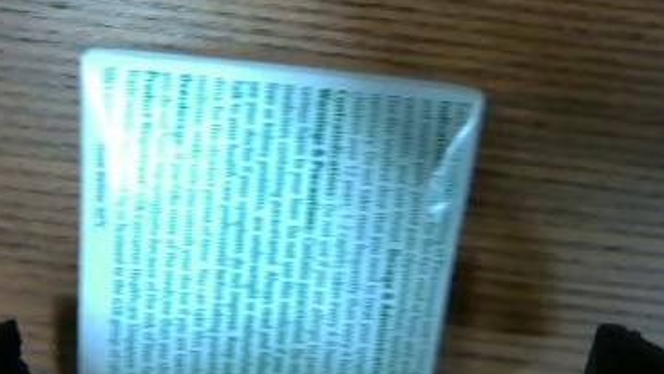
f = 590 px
Along the viewing direction, how far away is the spot at pixel 632,26?

Around 9.9 cm.

Depth of the spot at pixel 78,28 from the viewer?

Around 9.8 cm.

Distance of the spot at pixel 451,11 from the lens?

Around 9.8 cm.

